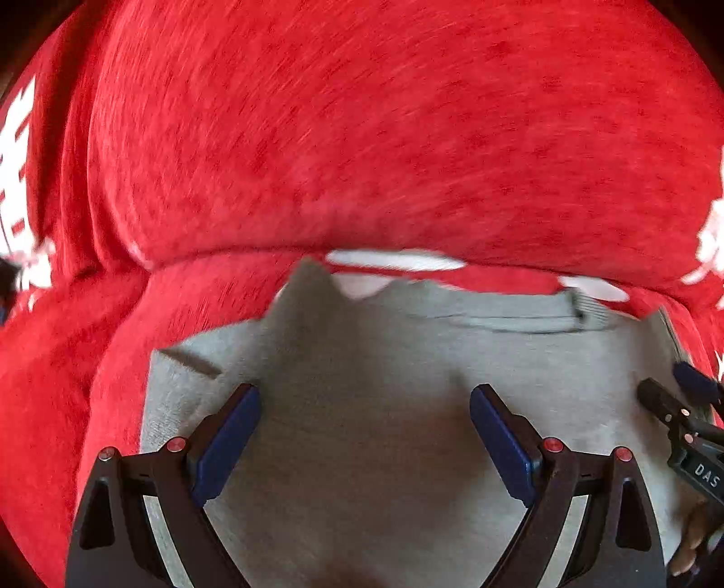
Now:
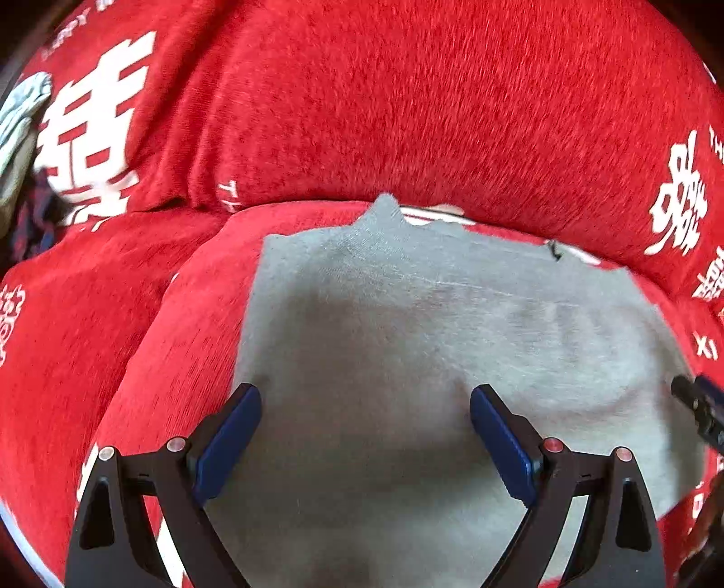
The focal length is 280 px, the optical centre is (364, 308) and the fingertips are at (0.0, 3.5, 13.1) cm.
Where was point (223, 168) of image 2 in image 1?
[119, 229]
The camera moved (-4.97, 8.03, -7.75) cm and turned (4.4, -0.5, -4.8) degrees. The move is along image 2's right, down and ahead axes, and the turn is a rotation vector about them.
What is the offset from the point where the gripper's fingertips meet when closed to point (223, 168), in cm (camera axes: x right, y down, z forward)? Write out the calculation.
Match in image 1: (119, 229)
Lens distortion: too large to triangulate
Depth ≈ 24.7 cm
Right of the camera ≈ -15.2 cm
Down from the camera ≈ -15.2 cm
From the fingertips = (right, down, depth) − fingertips = (-15.2, -15.2, 24.7) − (0.0, 3.5, 13.1) = (-15.2, -18.7, 11.6) cm
Would the fingertips close on that exact spot? no
